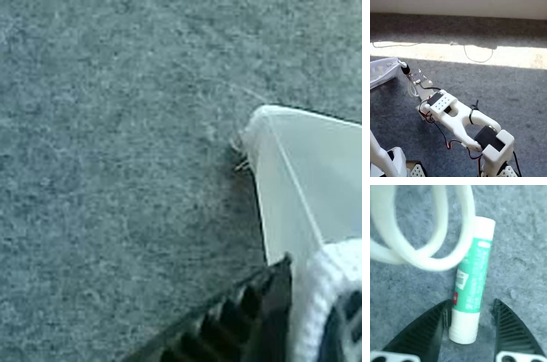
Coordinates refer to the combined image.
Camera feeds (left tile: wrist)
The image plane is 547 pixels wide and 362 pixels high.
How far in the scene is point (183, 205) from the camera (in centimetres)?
31.1

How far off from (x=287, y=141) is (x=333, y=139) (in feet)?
0.064

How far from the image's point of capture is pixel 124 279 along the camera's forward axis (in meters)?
0.305

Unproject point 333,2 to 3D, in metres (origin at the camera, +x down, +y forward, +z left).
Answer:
(-0.072, 0.331, -0.061)

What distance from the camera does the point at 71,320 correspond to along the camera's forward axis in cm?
30.2

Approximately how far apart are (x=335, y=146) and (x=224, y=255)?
2.23 inches

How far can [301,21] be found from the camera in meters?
0.329

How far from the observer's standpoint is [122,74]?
32.8cm

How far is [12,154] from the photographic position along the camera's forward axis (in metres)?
0.322

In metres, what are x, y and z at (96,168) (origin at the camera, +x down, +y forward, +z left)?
(-0.004, 0.318, 0.031)

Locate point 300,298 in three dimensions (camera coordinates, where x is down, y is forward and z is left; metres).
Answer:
(0.018, 0.124, -0.018)

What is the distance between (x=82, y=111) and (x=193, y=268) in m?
0.074

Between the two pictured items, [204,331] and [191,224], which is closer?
[204,331]

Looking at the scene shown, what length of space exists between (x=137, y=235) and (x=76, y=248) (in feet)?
0.071

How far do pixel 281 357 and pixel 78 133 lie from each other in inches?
8.23

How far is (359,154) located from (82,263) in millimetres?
106

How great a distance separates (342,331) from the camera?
0.377ft

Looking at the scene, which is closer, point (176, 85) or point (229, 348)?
point (229, 348)

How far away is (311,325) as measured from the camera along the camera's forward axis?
12.0 cm

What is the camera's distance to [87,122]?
1.061 feet
